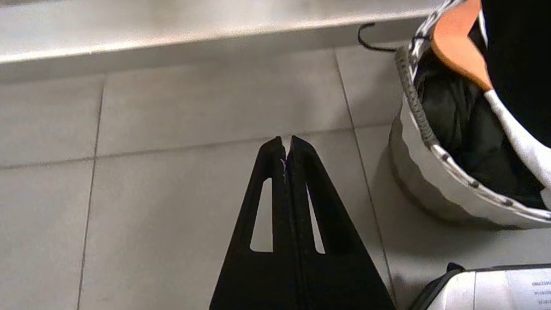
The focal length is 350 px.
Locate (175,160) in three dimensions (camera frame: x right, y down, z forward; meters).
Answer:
(-0.219, 0.012, 0.764)

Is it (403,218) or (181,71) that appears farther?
(181,71)

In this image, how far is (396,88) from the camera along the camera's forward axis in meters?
0.841

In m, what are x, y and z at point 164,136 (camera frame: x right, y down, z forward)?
(-0.253, -0.044, 0.792)

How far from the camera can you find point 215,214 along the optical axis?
712mm

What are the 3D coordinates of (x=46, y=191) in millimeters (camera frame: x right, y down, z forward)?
(-497, 79, 733)

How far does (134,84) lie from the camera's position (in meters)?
0.854

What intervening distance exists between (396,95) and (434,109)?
35.7 cm

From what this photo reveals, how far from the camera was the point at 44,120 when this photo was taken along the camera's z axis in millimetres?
811

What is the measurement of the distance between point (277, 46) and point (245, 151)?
0.281 metres

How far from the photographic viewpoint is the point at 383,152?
0.772 metres

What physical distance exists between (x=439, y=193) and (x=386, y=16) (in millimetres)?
497

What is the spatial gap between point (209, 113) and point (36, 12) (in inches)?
16.06

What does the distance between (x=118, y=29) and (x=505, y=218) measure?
31.33 inches

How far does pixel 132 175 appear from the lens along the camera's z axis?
0.749 meters

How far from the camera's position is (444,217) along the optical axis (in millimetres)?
620

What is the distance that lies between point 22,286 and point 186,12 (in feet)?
2.130

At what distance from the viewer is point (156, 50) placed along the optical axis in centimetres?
82.9

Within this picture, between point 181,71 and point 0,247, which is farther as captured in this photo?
point 181,71

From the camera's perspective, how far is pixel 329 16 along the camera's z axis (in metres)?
0.826

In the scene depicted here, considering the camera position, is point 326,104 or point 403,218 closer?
point 403,218
